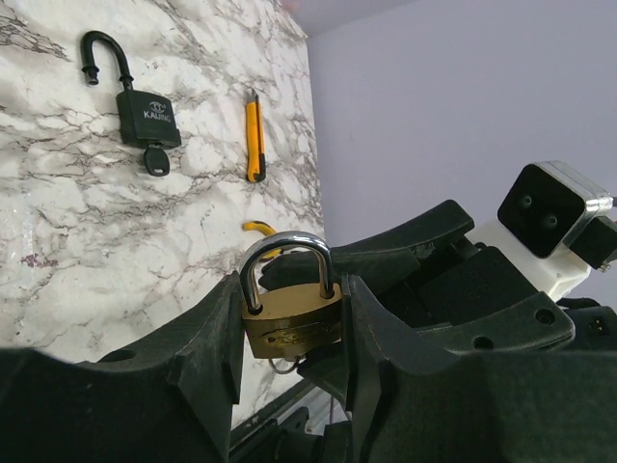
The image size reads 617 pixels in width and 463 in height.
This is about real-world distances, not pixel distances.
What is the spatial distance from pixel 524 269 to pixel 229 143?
16.33 inches

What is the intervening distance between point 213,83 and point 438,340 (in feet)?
1.506

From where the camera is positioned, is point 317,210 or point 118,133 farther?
point 317,210

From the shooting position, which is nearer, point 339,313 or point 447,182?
point 339,313

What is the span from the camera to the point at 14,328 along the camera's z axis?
25.4 centimetres

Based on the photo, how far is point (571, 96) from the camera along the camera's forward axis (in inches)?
26.21

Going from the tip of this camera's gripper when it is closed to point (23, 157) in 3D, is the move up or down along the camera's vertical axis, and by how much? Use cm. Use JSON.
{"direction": "up", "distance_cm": 7.6}

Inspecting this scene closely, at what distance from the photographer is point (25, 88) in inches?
10.92

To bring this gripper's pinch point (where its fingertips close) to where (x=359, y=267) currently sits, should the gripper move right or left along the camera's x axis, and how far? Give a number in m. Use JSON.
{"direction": "right", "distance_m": 0.030}

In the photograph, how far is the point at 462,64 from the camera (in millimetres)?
742

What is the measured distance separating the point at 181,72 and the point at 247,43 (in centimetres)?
19.7

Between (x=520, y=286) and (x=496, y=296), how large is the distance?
0.012 meters

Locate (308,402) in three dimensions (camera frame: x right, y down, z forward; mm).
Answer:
(-7, 285, 644)

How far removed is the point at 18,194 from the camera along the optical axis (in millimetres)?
265

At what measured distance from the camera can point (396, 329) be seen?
0.296ft

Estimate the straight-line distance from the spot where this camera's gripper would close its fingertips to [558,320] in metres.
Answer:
0.115

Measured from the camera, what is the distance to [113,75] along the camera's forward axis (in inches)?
13.81

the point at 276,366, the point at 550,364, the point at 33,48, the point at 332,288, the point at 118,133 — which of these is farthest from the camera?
the point at 276,366

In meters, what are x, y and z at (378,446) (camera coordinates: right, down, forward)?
(0.012, 0.039, 0.070)

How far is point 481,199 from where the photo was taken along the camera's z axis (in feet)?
2.345

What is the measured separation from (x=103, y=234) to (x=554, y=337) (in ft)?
1.083

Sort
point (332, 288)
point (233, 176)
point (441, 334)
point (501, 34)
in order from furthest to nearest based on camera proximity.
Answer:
1. point (501, 34)
2. point (233, 176)
3. point (441, 334)
4. point (332, 288)

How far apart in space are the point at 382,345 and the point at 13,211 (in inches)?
11.44

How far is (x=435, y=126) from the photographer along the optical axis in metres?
0.755

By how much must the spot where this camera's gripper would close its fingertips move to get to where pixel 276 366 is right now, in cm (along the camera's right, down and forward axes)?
(-4.6, 17.4, 41.1)

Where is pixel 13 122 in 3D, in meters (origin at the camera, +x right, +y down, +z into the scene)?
(-0.214, -0.081, 0.267)

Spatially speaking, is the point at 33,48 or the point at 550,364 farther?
the point at 33,48
